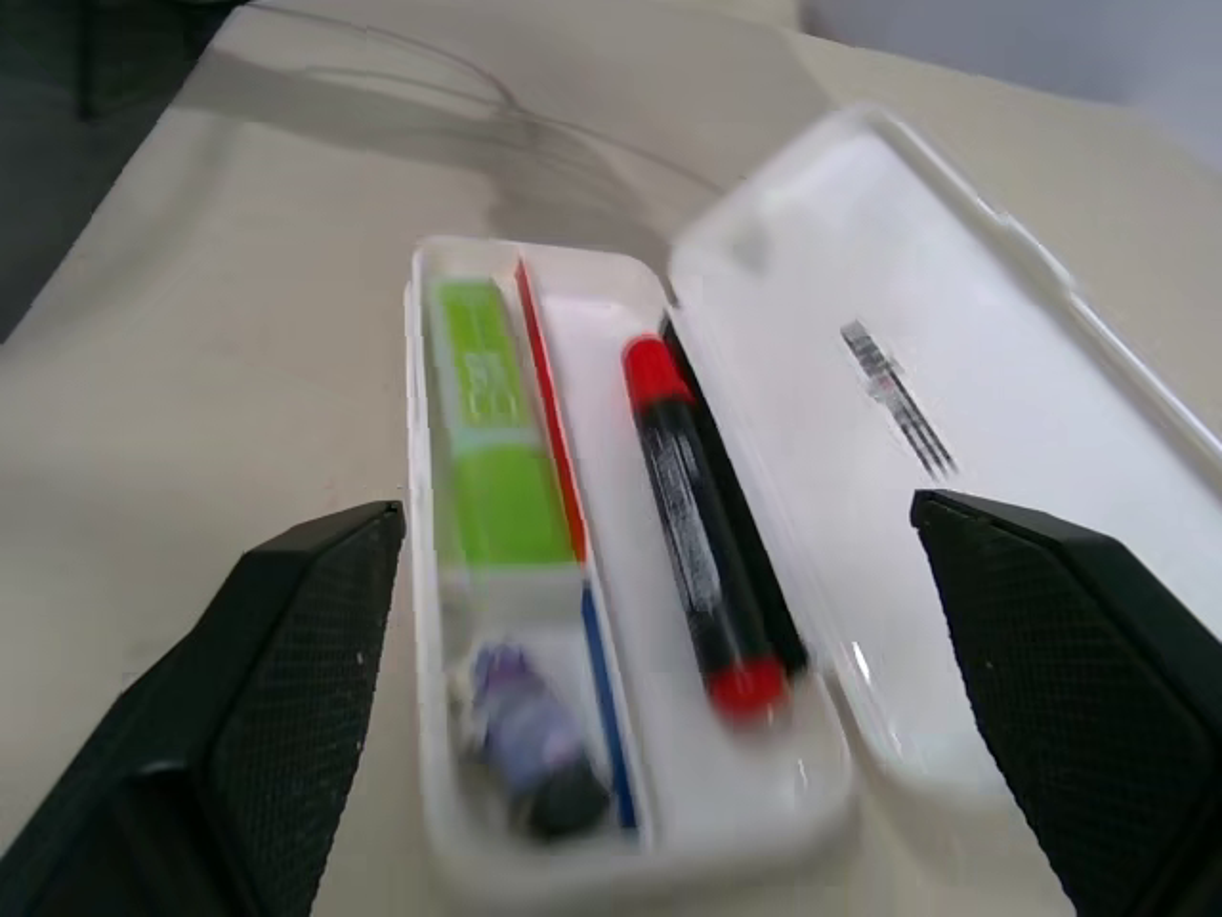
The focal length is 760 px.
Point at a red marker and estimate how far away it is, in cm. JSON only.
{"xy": [745, 677], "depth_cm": 17.2}
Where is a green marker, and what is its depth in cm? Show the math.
Pixel: (503, 476)
Opposite edges: (447, 434), (533, 415)
Span in the image = sqrt((533 - 447)^2 + (434 - 415)^2) = 88 px
True span: about 2.5 cm
Distance = focal length * true span / span in the image = 760 * 2.5 / 88 = 21.6 cm
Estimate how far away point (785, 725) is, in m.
0.174
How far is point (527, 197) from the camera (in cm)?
33.4
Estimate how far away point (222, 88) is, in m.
0.342
